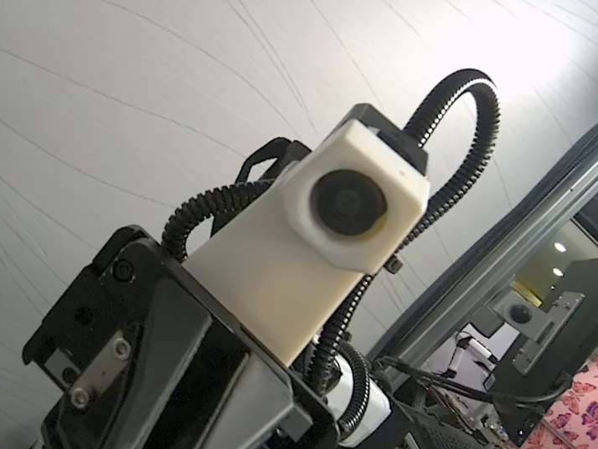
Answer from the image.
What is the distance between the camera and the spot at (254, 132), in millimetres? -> 711
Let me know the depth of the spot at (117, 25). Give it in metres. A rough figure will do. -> 0.63
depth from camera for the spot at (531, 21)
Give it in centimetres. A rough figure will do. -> 76
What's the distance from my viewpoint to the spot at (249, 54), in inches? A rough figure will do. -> 27
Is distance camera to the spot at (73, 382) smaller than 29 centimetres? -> yes
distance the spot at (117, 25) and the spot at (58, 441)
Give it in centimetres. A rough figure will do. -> 56
